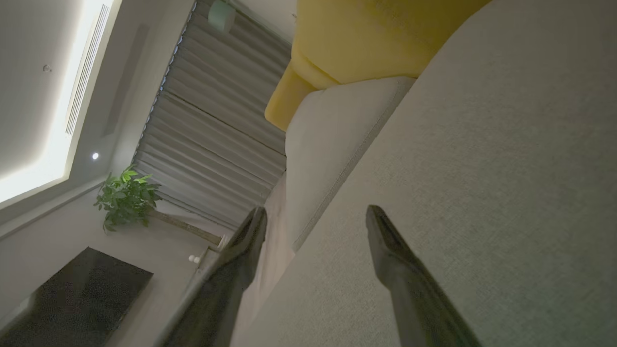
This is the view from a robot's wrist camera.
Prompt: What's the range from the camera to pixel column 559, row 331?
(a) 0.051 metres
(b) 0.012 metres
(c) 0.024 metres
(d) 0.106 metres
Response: (d)

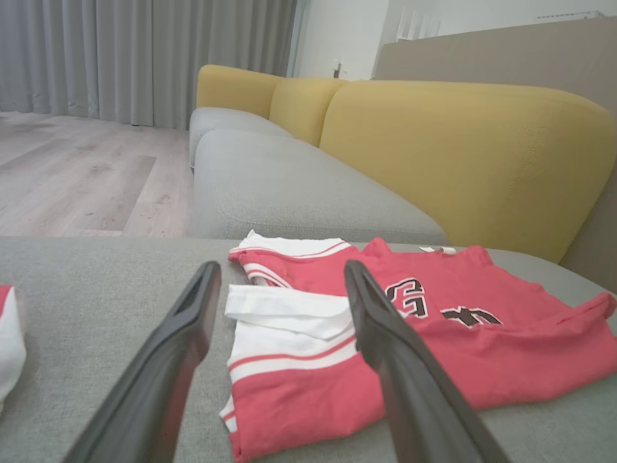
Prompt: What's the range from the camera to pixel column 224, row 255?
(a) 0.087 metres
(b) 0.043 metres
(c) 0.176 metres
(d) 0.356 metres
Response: (d)

